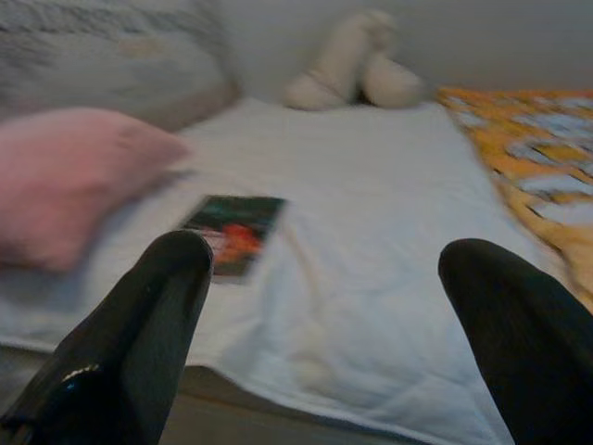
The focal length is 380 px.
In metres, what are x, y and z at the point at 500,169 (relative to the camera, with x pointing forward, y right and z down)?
(0.683, 0.369, -0.099)

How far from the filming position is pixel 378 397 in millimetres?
360

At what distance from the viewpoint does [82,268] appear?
48.2 cm

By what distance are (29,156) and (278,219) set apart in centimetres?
33.3

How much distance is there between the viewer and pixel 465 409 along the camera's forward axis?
13.64 inches

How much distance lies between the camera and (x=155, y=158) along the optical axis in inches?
25.40

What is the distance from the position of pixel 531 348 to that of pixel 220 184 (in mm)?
655

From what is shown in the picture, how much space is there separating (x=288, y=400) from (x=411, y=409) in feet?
0.38

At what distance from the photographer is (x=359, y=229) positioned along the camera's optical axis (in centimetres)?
53.3

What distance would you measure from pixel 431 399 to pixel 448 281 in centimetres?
30.4

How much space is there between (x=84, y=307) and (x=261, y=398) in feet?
0.79

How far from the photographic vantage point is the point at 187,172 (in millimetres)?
763

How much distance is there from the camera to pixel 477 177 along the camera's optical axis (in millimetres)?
687

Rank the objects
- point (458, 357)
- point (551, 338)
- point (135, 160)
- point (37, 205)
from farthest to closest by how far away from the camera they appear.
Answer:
point (135, 160), point (37, 205), point (458, 357), point (551, 338)

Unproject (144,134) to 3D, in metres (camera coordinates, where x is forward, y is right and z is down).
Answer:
(0.633, -0.257, -0.149)

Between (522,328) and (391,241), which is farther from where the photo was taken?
(391,241)

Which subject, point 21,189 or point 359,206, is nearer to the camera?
point 21,189

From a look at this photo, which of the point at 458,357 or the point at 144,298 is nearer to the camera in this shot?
the point at 144,298

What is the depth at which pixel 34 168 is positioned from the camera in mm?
466

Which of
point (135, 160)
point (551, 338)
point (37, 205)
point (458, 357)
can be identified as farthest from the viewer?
point (135, 160)

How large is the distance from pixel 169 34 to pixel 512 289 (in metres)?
1.21

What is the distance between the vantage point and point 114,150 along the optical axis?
1.844 ft

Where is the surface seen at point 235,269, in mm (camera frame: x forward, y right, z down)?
(456, -74, 55)
